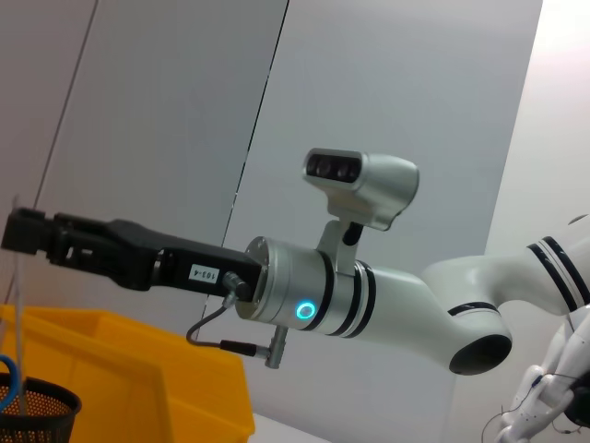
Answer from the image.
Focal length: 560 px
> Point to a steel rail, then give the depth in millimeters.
Not found
> distance from camera to the point at (x=539, y=226) (millimeters)? A rough figure will do.
2140
> What is the depth value of the point at (x=521, y=93) (millimeters)? A rough figure will do.
829
> Any idea how far the bin near (x=120, y=387) is from the point at (x=204, y=44) (millimeters)? A rough figure will do.
483
